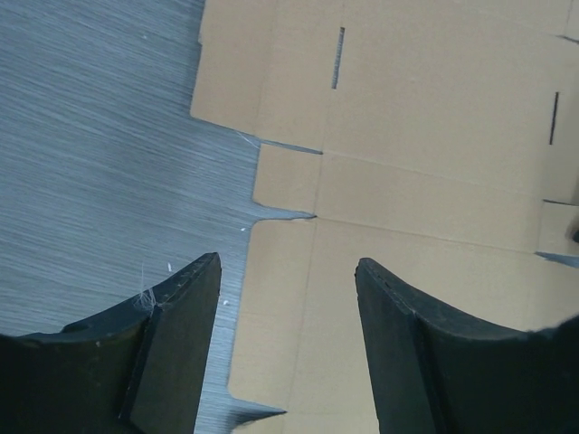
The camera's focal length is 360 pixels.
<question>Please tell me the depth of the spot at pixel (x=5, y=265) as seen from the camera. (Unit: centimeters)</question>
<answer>roughly 27.3 centimeters</answer>
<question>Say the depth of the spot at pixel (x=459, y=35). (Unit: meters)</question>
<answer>roughly 0.362 meters</answer>
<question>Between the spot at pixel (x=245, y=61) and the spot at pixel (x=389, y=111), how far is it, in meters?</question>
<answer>roughly 0.144 meters</answer>
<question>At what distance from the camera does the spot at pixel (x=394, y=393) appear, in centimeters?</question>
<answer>roughly 9.4 centimeters</answer>
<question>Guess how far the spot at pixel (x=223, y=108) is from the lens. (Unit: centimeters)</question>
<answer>roughly 30.9 centimeters</answer>
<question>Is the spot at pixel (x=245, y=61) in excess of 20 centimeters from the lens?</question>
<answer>yes</answer>
